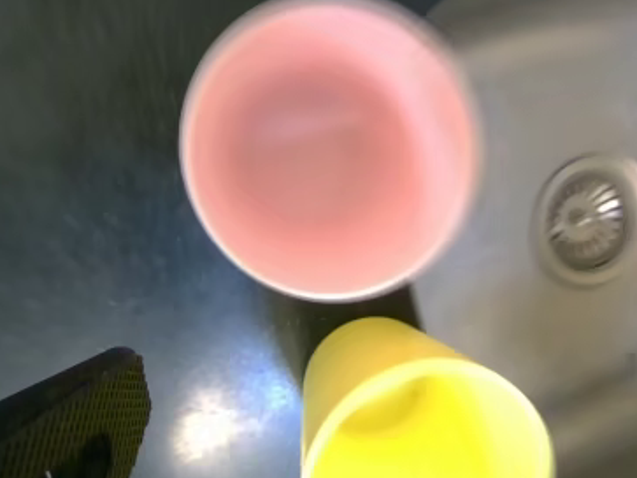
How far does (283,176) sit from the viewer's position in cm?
21.1

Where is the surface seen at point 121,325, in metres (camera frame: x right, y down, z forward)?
(-0.068, 0.030, 0.210)

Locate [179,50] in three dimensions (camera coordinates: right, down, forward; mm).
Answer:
(-48, -66, 202)

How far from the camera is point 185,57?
0.203 m

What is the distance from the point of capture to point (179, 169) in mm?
207

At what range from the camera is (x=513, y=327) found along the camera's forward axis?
250mm

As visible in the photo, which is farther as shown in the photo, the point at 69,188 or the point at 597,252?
the point at 597,252

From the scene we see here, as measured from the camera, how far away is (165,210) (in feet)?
0.682

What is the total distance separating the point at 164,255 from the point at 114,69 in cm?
6.6

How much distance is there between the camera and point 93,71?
19.8 cm

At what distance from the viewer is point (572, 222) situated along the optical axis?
249mm

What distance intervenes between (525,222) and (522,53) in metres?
0.074

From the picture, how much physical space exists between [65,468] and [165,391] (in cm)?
12.8

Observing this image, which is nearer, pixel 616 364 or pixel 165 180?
pixel 165 180

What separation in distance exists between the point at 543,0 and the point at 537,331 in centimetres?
14.5

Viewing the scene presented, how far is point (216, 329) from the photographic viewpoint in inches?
8.49

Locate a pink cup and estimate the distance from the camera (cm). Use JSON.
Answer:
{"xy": [329, 141], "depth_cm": 21.3}
